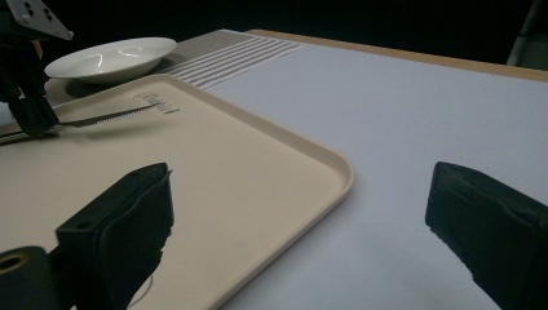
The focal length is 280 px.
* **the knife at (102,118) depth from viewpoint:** 0.351 metres
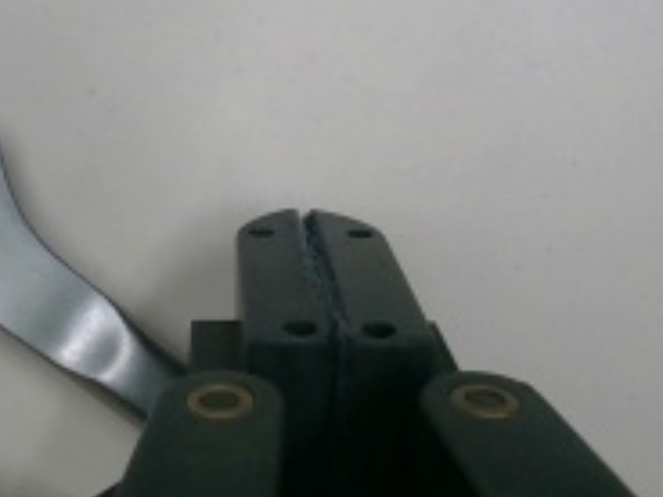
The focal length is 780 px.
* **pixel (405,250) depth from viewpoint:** 0.114 metres
